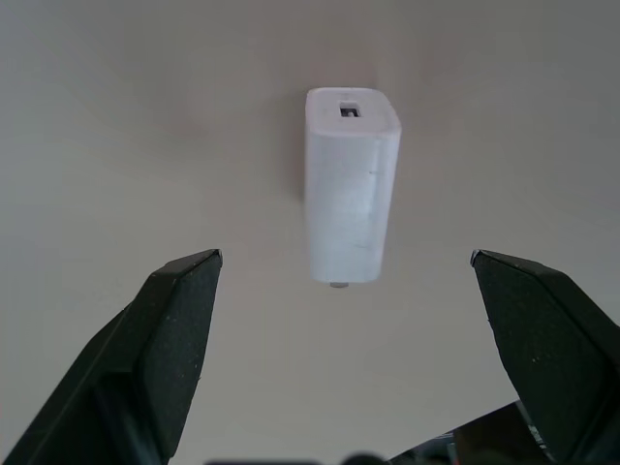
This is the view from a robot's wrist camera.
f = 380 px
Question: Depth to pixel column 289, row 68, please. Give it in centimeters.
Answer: 11.1 cm

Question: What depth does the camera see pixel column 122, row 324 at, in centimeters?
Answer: 6.6 cm

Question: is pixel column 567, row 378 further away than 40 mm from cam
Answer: yes

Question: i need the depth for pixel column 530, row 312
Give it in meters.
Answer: 0.078 m

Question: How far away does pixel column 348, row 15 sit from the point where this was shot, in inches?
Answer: 4.1 in

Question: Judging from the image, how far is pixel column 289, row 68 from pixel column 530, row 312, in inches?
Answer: 3.5 in

